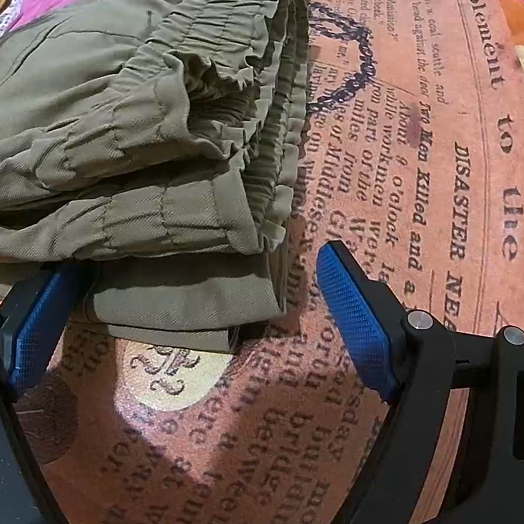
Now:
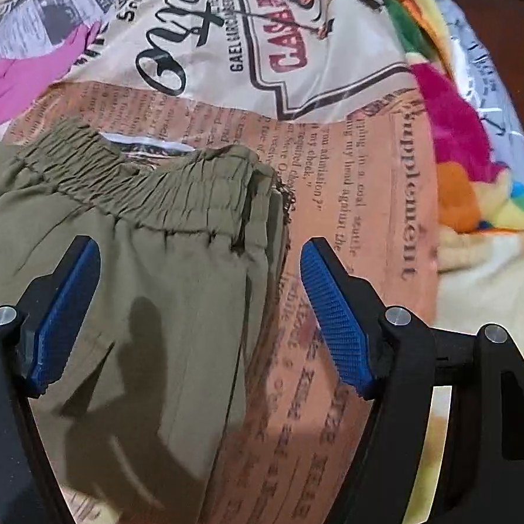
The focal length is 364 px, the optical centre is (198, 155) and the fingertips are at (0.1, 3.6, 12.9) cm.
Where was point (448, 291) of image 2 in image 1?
out of view
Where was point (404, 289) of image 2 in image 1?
[496, 96]
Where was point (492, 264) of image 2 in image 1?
out of view
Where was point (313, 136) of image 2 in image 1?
out of view
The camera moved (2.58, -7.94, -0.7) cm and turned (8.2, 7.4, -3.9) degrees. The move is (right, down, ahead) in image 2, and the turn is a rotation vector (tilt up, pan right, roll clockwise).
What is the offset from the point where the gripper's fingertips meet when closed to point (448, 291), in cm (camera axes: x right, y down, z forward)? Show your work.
Match in image 1: out of view, so can't triangulate
Depth by eye ≈ 16.8 cm
Right of the camera ≈ 15.0 cm
Down from the camera ≈ 8.2 cm
Offset = (right, down, depth) − fingertips = (15.0, 8.2, 16.8) − (0.1, 3.6, 12.9) = (14.9, 4.6, 3.9) cm
Between the fingers? no
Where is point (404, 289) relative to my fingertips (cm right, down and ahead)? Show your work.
Match in image 1: (496, 96)
Lens distortion: too large to triangulate
Depth by eye ≈ 18.3 cm
Right of the camera ≈ 12.5 cm
Down from the camera ≈ 8.2 cm
Offset = (right, down, depth) − fingertips = (12.5, 8.2, 18.3) − (0.1, 3.6, 12.9) = (12.4, 4.6, 5.4) cm
Between the fingers? no
